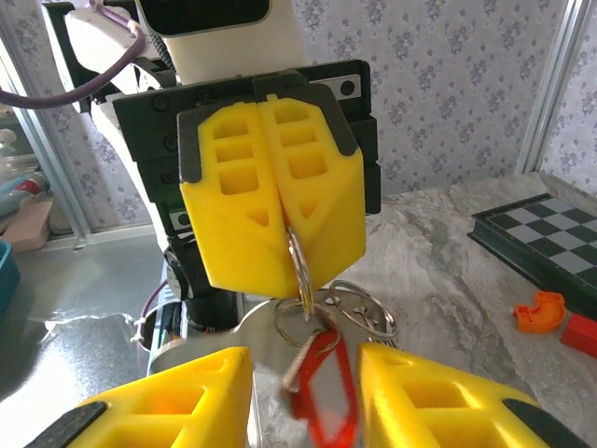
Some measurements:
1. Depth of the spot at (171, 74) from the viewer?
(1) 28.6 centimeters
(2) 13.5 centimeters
1
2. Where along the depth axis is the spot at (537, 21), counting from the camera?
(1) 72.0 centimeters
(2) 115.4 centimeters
1
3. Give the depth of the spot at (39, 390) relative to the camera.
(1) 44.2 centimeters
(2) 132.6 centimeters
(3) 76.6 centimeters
1
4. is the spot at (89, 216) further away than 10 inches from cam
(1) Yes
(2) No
1
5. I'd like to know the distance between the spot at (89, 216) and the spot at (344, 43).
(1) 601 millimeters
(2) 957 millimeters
1
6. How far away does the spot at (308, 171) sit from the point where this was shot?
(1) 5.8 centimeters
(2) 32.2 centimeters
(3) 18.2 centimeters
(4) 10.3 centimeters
4
